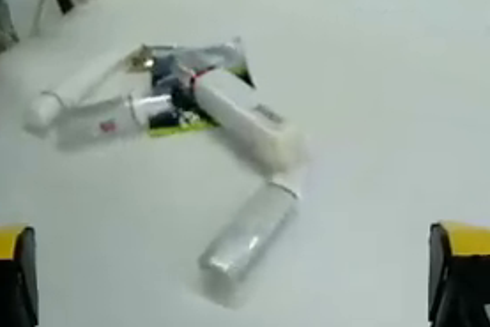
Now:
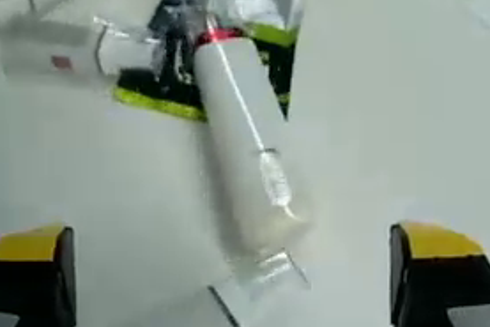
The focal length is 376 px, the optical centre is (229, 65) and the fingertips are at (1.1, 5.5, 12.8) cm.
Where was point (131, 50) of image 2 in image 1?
[153, 102]
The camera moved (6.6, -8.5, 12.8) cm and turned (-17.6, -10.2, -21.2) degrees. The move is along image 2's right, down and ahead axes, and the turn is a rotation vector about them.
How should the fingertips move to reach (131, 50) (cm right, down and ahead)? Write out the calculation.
Same point in image 1: (153, 102)
Lens distortion: small
With the camera's turn undone = (153, 102) rotated by (17.6, 10.2, 21.2) degrees = (232, -30)
Parallax in x = 232 - 131 = 101 px
Pixels from centre = 232 - 229 = 3 px
Depth = (focal length · move right - pixels from centre · move ahead) / parallax = (376 · 6.6 - 3 · 12.8) / 101 = (2481.6 - 38.4) / 101 = 2443.2 / 101 = 24.2 cm
Right of the camera ≈ -6.5 cm
Down from the camera ≈ -1.0 cm
From the fingertips = (right, down, depth) - fingertips = (-6.5, -1.0, 24.2) - (1.1, 5.5, 12.8) = (-7.6, -6.5, 11.4) cm
Between the fingers? no
